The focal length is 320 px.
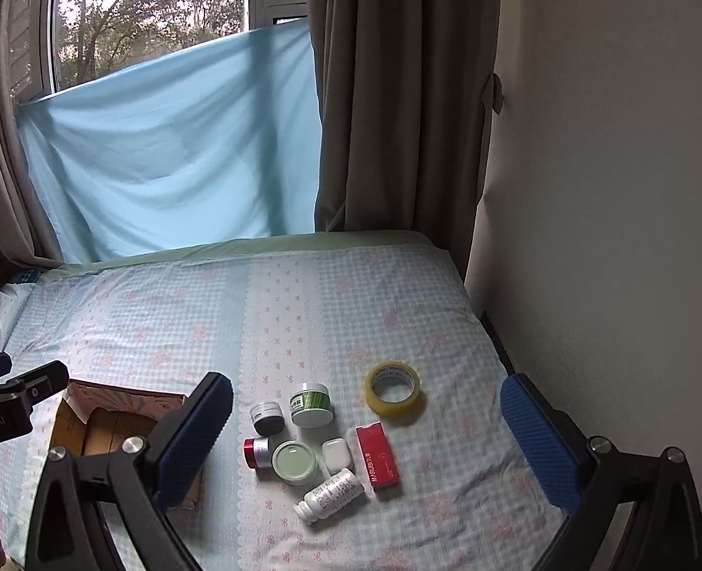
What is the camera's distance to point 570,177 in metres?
0.489

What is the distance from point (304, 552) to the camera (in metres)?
0.340

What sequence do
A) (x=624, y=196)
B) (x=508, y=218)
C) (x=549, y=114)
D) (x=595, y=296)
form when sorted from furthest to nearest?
(x=508, y=218)
(x=549, y=114)
(x=595, y=296)
(x=624, y=196)

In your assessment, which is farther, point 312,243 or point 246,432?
point 312,243

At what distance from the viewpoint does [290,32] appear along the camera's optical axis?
0.699 meters

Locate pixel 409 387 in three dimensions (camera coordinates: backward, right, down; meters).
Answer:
(-0.558, 0.107, 0.188)

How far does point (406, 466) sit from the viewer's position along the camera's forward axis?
0.444m

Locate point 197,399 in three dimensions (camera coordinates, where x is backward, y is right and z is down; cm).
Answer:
(-9.1, -5.1, 3.7)

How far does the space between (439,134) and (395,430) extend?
0.735 metres

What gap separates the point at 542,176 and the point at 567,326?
0.329m

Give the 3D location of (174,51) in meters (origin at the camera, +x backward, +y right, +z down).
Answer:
(-0.683, -0.571, -0.738)

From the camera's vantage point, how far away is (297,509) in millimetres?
373

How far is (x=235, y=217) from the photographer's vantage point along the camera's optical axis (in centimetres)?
108.2

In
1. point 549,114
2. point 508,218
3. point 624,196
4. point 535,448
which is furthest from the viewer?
point 508,218

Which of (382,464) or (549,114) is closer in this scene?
(382,464)

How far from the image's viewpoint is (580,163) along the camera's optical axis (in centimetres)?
45.2

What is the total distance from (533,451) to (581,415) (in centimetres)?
61.6

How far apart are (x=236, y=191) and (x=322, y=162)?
373 millimetres

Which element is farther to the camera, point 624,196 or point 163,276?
point 163,276

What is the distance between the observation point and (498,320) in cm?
83.3

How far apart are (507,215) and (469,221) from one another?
158mm

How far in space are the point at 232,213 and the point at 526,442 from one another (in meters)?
1.141

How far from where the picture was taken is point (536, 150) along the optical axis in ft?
1.894
